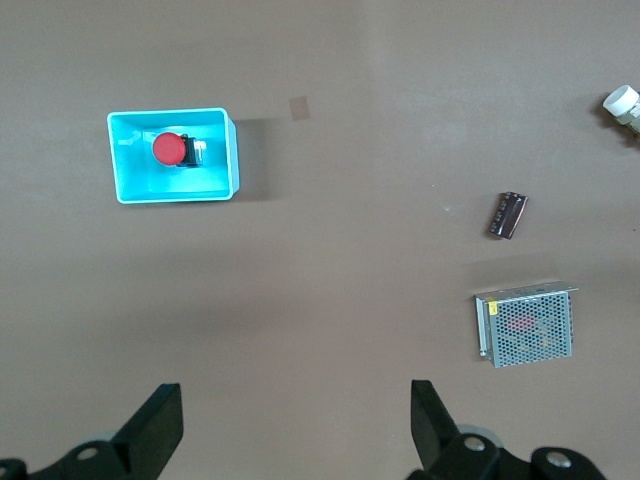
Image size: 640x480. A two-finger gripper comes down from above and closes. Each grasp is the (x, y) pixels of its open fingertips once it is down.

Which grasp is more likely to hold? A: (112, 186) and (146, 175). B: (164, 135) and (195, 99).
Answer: A

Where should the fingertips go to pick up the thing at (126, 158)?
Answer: [[164, 106], [168, 128]]

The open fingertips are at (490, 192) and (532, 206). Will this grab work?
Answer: Yes

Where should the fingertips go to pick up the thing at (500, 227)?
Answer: [[502, 244], [508, 184]]

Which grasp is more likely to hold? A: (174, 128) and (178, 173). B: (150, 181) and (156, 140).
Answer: A

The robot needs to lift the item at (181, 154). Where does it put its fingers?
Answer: [[175, 174], [180, 126]]

